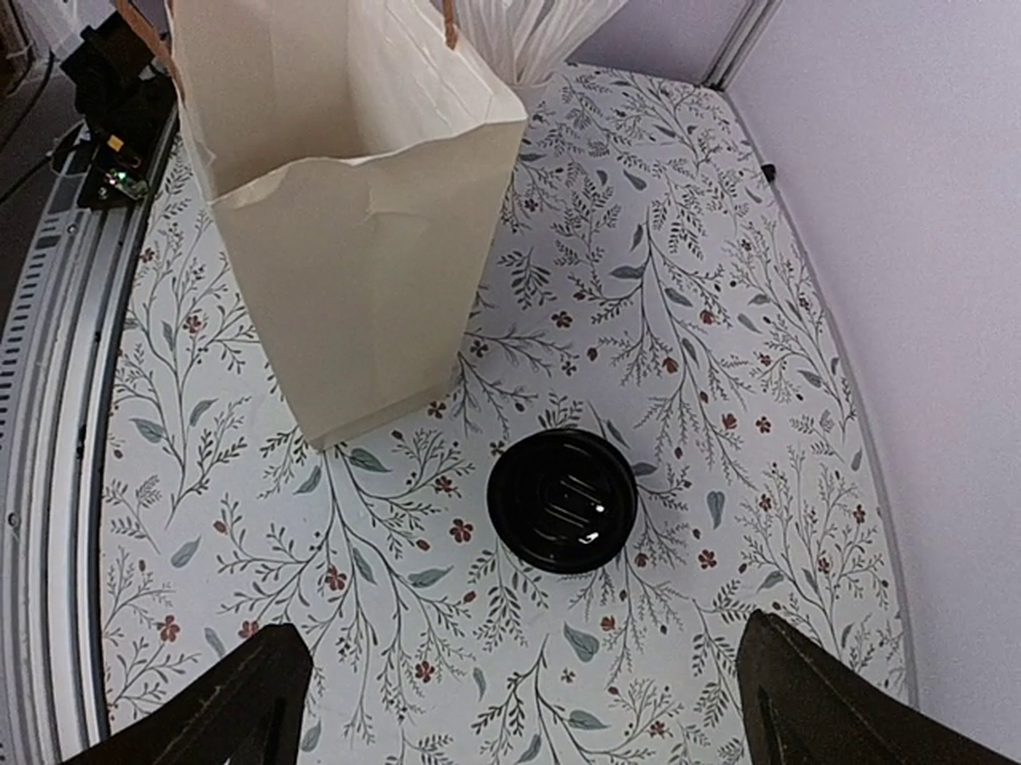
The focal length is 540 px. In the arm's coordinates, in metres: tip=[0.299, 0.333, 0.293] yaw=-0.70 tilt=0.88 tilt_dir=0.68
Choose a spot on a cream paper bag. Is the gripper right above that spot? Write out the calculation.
Cream paper bag: pixel (313, 184)
Where the gripper would land: (428, 618)
Error right in the image ≈ -0.058 m
Error up in the image ≈ 0.133 m
Image right, in the arm's axes = (cos(yaw), sin(yaw)) = (cos(-0.70), sin(-0.70)) = (0.765, -0.644)
Image up, in the arm's axes = (-sin(yaw), cos(yaw)) = (0.644, 0.765)
Move = error right · image right + error up · image up = -0.058 · (0.765, -0.644) + 0.133 · (0.644, 0.765) = (0.041, 0.139) m
New position = tip + move = (0.299, 0.333) + (0.041, 0.139) = (0.340, 0.472) m
Length of the move = √(0.041² + 0.139²) = 0.145 m
Lined up (within 0.02 m)? 0.145 ≥ 0.02, so no
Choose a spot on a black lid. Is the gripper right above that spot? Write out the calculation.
Black lid: pixel (562, 485)
Where the gripper would land: (428, 618)
Error right in the image ≈ 0.076 m
Error up in the image ≈ 0.082 m
Image right, in the arm's axes = (cos(yaw), sin(yaw)) = (cos(-0.70), sin(-0.70)) = (0.765, -0.644)
Image up, in the arm's axes = (-sin(yaw), cos(yaw)) = (0.644, 0.765)
Move = error right · image right + error up · image up = 0.076 · (0.765, -0.644) + 0.082 · (0.644, 0.765) = (0.111, 0.014) m
New position = tip + move = (0.299, 0.333) + (0.111, 0.014) = (0.410, 0.347) m
Length of the move = √(0.111² + 0.014²) = 0.112 m
Lined up (within 0.02 m)? 0.112 ≥ 0.02, so no
